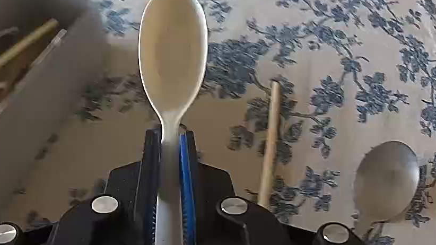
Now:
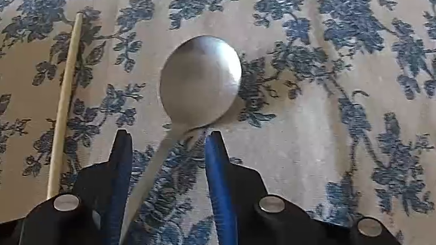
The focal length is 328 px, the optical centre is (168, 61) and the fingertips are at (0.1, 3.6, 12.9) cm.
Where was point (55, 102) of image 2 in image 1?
[257, 174]
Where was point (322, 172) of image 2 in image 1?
out of view
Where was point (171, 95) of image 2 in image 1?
[370, 193]
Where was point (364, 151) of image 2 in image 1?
out of view
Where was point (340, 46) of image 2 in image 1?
out of view
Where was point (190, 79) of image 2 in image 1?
[392, 184]
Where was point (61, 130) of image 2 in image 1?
[265, 205]
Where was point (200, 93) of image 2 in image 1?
[395, 196]
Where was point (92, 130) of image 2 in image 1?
[291, 209]
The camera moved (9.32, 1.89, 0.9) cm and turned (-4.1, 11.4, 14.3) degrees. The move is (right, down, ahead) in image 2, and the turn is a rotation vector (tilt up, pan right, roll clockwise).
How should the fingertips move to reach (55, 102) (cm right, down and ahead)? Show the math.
Match in image 1: (257, 174)
Lens distortion: too large to triangulate
Estimated depth ≈ 18.3 cm
Right of the camera ≈ -6.6 cm
Down from the camera ≈ 2.4 cm
Offset = (right, down, depth) − fingertips = (-6.6, 2.4, 18.3) − (0.1, 3.6, 12.9) = (-6.7, -1.2, 5.4) cm
Would the fingertips close on that exact spot? no
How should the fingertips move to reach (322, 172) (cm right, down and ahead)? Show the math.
Match in image 1: out of view, so can't triangulate
Estimated depth ≈ 13.9 cm
Right of the camera ≈ 7.5 cm
Down from the camera ≈ 5.3 cm
Offset = (right, down, depth) − fingertips = (7.5, 5.3, 13.9) − (0.1, 3.6, 12.9) = (7.4, 1.7, 1.0) cm
Would the fingertips close on that exact spot? no
